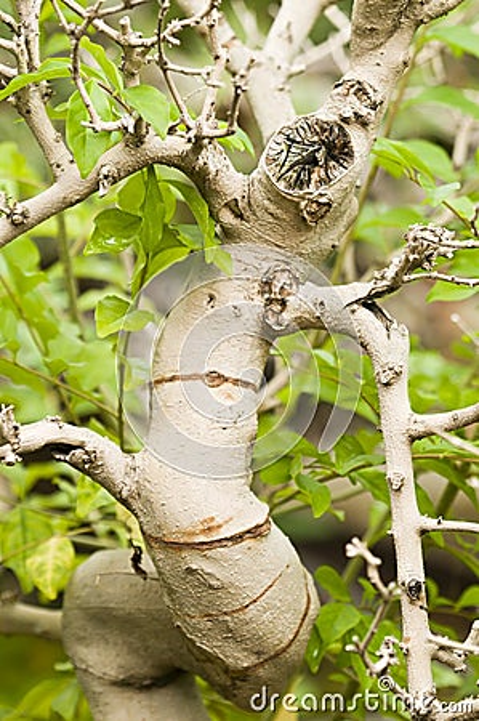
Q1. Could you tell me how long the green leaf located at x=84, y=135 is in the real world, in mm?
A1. 39 mm

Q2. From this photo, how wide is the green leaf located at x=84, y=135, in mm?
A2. 18 mm

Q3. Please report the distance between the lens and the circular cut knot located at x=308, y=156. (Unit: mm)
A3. 730 mm

